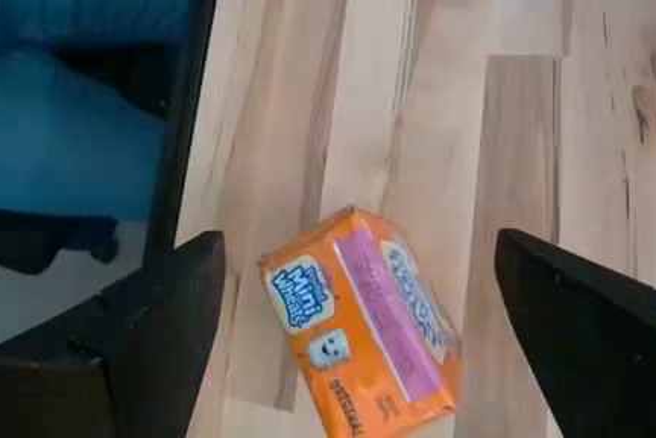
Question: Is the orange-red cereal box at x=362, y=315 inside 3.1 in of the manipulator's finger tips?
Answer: yes

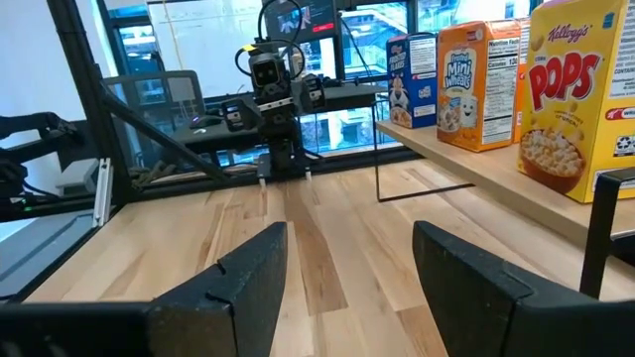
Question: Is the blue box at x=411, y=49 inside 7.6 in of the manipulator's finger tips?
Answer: no

